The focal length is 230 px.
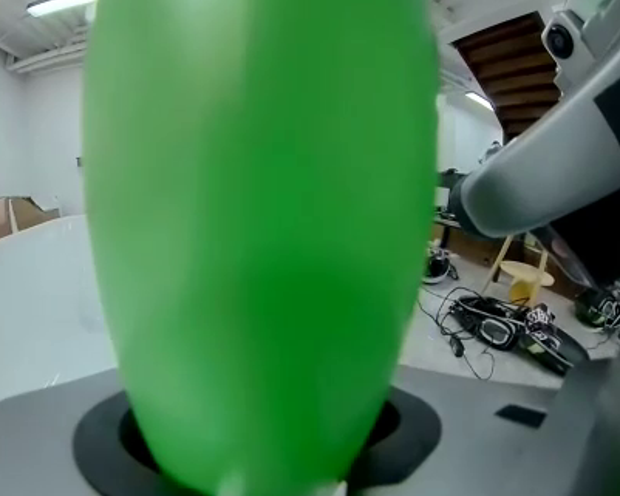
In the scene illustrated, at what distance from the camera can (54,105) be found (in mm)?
1617

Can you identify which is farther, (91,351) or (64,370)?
(91,351)

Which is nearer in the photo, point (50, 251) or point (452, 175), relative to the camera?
point (50, 251)

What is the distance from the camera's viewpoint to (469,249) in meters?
2.371

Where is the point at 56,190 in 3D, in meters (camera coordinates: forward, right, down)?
(1.924, -3.328, -0.774)

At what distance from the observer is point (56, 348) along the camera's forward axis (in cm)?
43.4

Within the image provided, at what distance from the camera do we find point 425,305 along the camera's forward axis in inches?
56.26

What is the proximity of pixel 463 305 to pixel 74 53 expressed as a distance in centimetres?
445.5

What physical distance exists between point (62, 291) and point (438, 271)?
2.176 meters

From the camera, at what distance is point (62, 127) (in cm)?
176.1

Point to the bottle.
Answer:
(252, 153)

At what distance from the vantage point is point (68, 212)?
81.82 inches

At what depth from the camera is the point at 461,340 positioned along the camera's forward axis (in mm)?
1074

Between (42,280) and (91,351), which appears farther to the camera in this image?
(91,351)

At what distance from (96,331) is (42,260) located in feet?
1.110

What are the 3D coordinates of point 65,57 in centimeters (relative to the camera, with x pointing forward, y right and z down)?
(135.1, -284.8, -243.3)

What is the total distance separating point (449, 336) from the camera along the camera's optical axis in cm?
113.0

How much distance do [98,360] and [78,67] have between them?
12.522 ft
